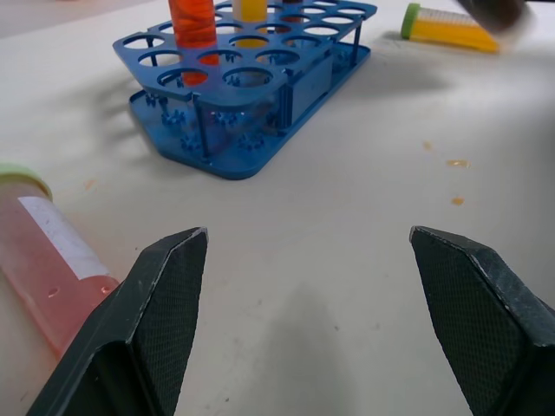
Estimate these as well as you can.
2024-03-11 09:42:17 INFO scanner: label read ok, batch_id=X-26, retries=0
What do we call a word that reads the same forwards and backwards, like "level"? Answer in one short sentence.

It is called a palindrome.

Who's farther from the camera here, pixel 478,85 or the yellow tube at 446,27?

The yellow tube at 446,27.

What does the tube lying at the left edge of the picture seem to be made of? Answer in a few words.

Clear plastic

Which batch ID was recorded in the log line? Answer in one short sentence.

The batch ID recorded was X-26.

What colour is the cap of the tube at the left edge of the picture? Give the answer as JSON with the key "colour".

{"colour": "green"}

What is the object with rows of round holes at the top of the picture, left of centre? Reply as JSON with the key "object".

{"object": "test tube rack"}

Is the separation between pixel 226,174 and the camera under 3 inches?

No.

